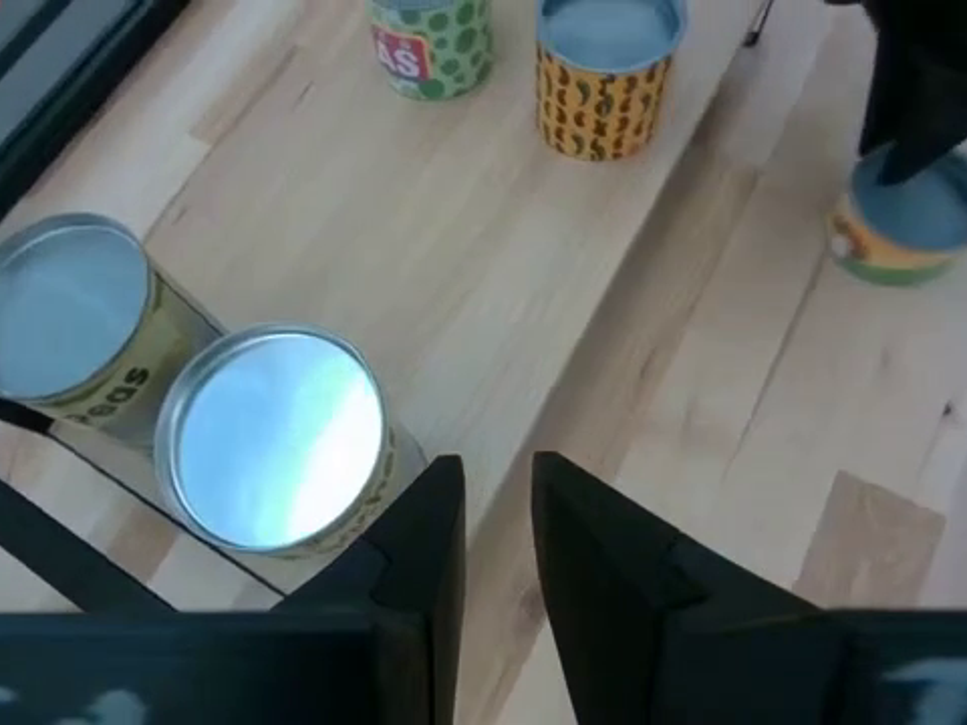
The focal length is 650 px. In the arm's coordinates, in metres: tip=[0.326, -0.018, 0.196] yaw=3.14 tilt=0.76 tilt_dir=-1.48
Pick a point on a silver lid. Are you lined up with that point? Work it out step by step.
Silver lid: pixel (270, 431)
Spot straight below the gripper: (499, 588)
Offset right in the picture ≈ -0.064 m
Offset up in the picture ≈ 0.032 m
Picture right, in the arm's axes = (cos(yaw), sin(yaw)) = (cos(3.14), sin(3.14)) = (-1.000, 0.002)
Picture up, in the arm's axes = (-sin(yaw), cos(yaw)) = (-0.002, -1.000)
Move = offset right · picture right + offset up · picture up = -0.064 · (-1.000, 0.002) + 0.032 · (-0.002, -1.000) = (0.064, -0.032) m
Goal = tip + move = (0.326, -0.018) + (0.064, -0.032) = (0.390, -0.050) m
Distance to move = √(0.064² + (-0.032)²) = 0.072 m
Lined up (within 0.02 m)? 0.072 ≥ 0.02, so no
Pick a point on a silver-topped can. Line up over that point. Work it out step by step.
Silver-topped can: pixel (81, 331)
Spot straight below the gripper: (499, 588)
Offset right in the picture ≈ -0.130 m
Offset up in the picture ≈ 0.068 m
Picture right, in the arm's axes = (cos(yaw), sin(yaw)) = (cos(3.14), sin(3.14)) = (-1.000, 0.002)
Picture up, in the arm's axes = (-sin(yaw), cos(yaw)) = (-0.002, -1.000)
Move = offset right · picture right + offset up · picture up = -0.130 · (-1.000, 0.002) + 0.068 · (-0.002, -1.000) = (0.130, -0.068) m
Goal = tip + move = (0.326, -0.018) + (0.130, -0.068) = (0.456, -0.086) m
Distance to move = √(0.130² + (-0.068)²) = 0.147 m
Already lined up (within 0.02 m)? 0.147 ≥ 0.02, so no
